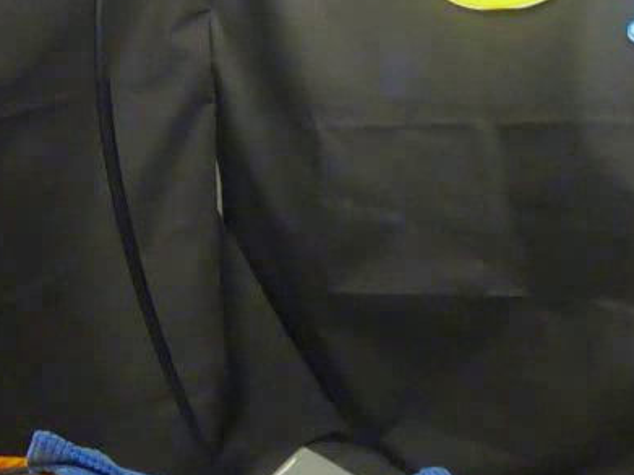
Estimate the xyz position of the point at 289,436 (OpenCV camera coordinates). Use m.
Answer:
(-0.085, 0.524, 1.150)

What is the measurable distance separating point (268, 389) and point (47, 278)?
578 mm

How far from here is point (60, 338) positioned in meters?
0.818

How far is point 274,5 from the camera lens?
0.995 m

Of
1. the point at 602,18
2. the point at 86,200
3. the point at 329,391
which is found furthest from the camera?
the point at 329,391

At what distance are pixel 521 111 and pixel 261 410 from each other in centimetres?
90.3

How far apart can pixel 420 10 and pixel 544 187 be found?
1.402 ft

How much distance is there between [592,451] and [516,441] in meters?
0.161

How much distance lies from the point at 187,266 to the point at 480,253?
1.862ft

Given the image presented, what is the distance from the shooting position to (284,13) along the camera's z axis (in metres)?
0.987

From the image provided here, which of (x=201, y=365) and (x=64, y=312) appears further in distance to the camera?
(x=201, y=365)

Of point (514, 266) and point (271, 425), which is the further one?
point (271, 425)

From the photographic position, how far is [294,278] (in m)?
1.076

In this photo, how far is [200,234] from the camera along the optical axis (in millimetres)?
1052

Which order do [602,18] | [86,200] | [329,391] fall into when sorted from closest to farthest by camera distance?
[602,18], [86,200], [329,391]

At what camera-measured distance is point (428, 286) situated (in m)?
0.939

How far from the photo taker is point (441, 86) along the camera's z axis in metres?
0.865

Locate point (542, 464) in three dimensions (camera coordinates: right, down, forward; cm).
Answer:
(44.4, 52.7, 89.2)

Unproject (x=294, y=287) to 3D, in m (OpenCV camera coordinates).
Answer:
(-0.049, 0.117, 1.082)

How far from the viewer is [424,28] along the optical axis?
0.854 metres

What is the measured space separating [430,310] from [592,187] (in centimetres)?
39.3

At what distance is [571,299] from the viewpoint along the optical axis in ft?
2.697

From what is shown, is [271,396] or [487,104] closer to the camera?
[487,104]
